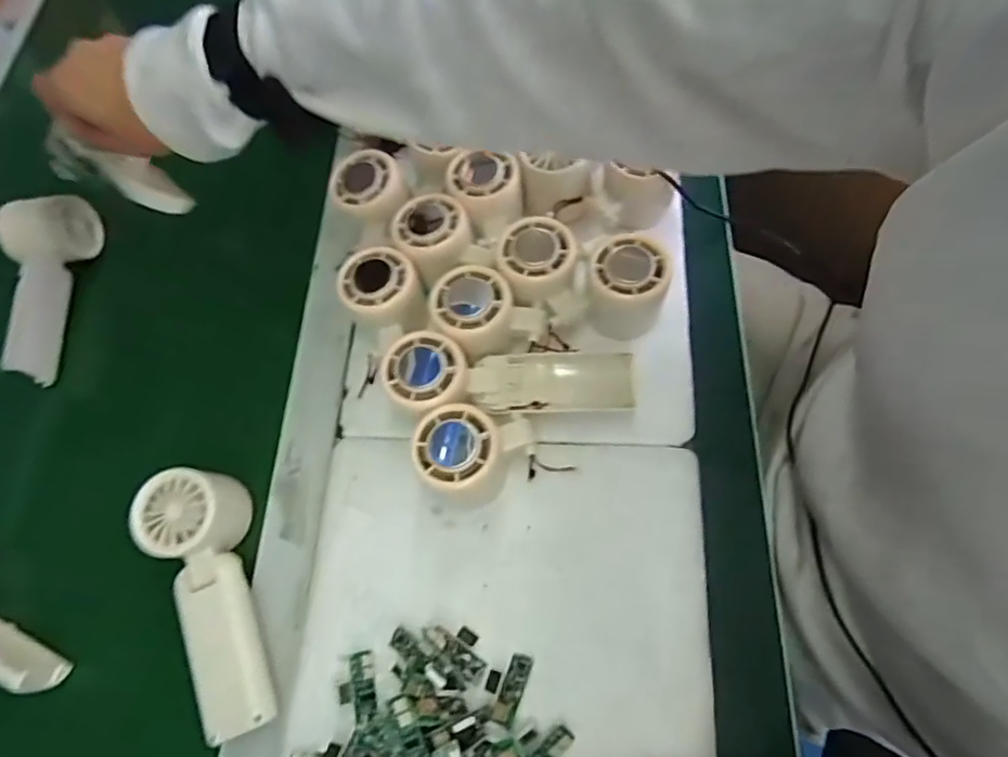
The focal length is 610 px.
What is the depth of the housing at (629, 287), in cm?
42.9
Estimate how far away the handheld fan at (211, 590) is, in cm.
37.9
